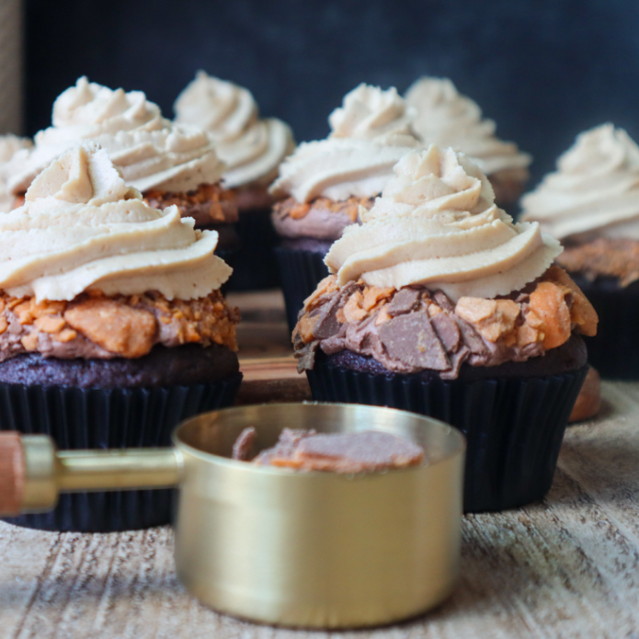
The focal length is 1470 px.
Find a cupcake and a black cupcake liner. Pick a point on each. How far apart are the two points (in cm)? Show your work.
Cupcake: at (87, 326), depth ≈ 33.7 cm
Black cupcake liner: at (86, 432), depth ≈ 34.8 cm
Gap in the image plane ≈ 2.5 cm
Depth gap = 34.8 - 33.7 = 1.1 cm
Distance = √(gap in the image plane² + depth gap²) = √(2.5² + 1.1²) = 2.7 cm
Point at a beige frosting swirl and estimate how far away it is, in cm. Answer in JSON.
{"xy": [86, 242], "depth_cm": 33.7}
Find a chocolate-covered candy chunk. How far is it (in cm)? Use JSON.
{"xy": [337, 450], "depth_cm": 30.0}
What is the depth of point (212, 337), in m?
0.35
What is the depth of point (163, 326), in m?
0.34
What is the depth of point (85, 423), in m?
0.35
